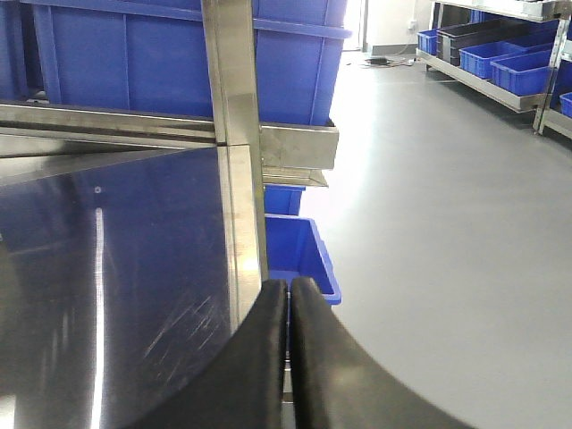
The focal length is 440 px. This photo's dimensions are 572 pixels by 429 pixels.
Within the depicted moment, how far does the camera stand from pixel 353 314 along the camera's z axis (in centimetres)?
143.6

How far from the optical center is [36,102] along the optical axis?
2.338ft

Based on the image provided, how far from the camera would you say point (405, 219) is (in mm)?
1959

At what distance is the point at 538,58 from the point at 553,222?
67.35 inches

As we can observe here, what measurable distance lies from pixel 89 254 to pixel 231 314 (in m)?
0.160

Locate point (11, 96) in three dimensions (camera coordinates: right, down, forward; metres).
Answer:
(-0.425, -0.162, 0.689)

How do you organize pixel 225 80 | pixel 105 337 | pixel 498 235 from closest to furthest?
pixel 105 337, pixel 225 80, pixel 498 235

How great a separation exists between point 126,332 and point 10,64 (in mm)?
557

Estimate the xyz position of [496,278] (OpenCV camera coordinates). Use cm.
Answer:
(74.3, 27.6, 157.8)

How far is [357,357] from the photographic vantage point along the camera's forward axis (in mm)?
79

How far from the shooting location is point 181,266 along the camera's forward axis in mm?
389

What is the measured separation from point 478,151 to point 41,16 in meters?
2.486

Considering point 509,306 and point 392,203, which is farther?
point 392,203

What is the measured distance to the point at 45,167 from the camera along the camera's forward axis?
59.0cm

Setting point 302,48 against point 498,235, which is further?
point 498,235

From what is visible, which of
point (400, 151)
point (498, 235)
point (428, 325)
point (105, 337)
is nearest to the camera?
point (105, 337)

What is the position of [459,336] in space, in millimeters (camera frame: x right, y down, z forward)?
(520, 409, 1338)

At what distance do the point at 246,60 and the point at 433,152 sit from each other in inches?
88.37

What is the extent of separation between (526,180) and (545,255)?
69.0 cm

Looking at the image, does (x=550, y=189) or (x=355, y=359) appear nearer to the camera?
(x=355, y=359)

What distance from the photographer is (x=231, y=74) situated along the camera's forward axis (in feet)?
1.973

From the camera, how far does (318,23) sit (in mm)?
673

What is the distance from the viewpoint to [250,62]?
1.949ft
